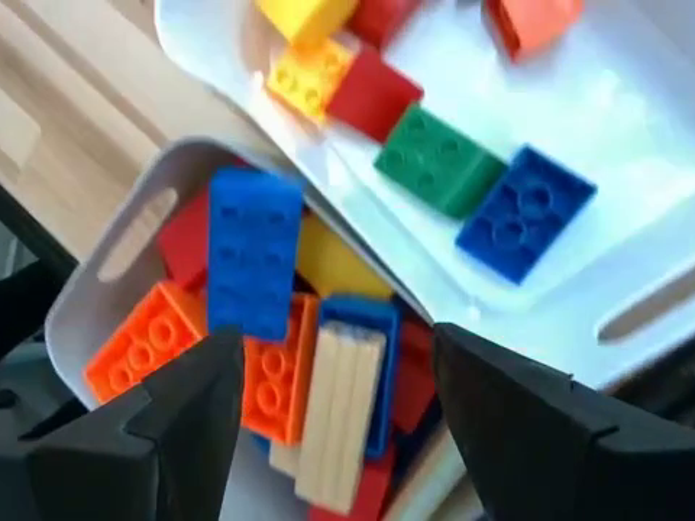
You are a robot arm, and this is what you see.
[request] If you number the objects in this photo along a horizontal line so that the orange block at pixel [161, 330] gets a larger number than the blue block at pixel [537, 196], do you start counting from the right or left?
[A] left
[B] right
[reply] B
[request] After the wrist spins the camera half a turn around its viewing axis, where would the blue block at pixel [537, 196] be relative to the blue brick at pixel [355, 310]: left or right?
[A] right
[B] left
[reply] B
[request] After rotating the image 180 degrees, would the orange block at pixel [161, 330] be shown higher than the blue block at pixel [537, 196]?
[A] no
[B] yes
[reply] B
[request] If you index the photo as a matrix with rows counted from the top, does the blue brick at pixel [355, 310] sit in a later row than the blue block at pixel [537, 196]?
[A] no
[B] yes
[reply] B
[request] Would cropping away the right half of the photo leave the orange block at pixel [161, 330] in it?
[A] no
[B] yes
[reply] B
